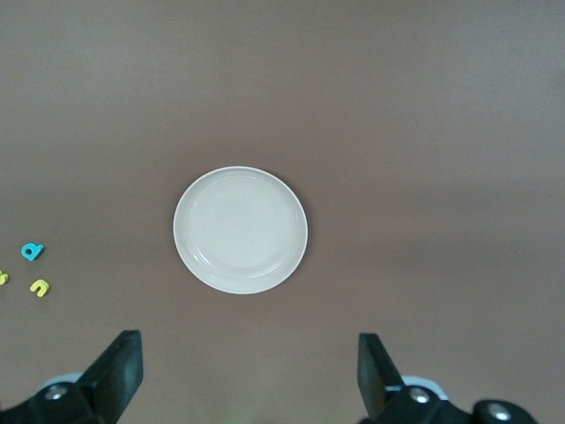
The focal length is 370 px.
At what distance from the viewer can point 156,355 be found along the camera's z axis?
639 millimetres

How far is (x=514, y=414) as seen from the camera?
3.71 inches

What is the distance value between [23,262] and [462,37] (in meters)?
0.746

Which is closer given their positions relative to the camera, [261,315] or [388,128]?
[388,128]

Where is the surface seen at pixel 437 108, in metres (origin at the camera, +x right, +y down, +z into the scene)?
(0.215, -0.144, 0.509)

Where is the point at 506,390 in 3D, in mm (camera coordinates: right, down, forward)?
(379, 302, 627)

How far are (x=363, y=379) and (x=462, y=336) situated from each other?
551 mm

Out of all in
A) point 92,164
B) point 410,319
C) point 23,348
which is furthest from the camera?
point 23,348

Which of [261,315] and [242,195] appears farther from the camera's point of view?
[261,315]

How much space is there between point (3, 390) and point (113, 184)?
0.465 m

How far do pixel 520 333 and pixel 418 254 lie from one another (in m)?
0.222

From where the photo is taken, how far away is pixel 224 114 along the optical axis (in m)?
0.522

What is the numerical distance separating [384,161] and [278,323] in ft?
1.015

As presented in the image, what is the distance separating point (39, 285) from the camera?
0.603 m

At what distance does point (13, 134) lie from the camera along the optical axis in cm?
54.0

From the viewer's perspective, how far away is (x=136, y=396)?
0.664m

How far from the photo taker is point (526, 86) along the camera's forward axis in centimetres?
49.8

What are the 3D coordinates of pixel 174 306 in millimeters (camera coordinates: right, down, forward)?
(-179, 156, 610)

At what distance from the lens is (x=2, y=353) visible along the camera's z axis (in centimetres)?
64.9

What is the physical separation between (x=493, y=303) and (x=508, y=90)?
0.324m

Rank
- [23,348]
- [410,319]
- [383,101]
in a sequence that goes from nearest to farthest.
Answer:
[383,101] < [410,319] < [23,348]

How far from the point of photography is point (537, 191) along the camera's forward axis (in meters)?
0.536

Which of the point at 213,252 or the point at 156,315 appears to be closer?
the point at 213,252
